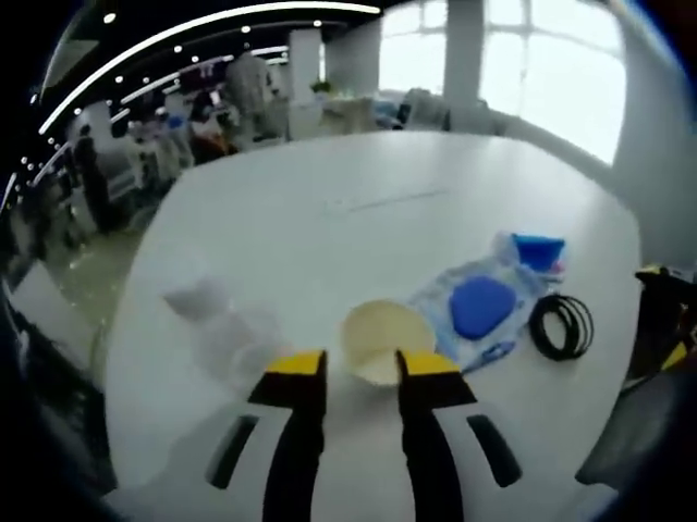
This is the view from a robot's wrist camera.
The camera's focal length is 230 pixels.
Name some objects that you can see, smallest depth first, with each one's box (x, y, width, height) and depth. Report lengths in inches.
1. beige paper cup: [341, 300, 95, 86]; 6.5 in
2. green potted plant: [310, 78, 23, 20]; 105.6 in

